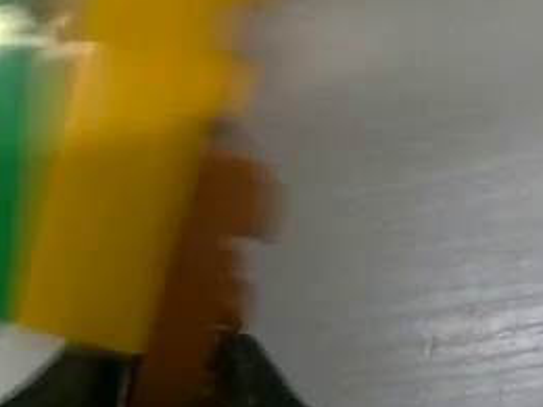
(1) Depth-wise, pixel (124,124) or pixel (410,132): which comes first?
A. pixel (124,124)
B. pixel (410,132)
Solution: A. pixel (124,124)
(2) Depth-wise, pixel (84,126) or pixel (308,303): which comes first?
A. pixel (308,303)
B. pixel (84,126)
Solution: B. pixel (84,126)
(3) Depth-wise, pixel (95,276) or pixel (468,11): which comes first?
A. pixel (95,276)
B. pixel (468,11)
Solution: A. pixel (95,276)
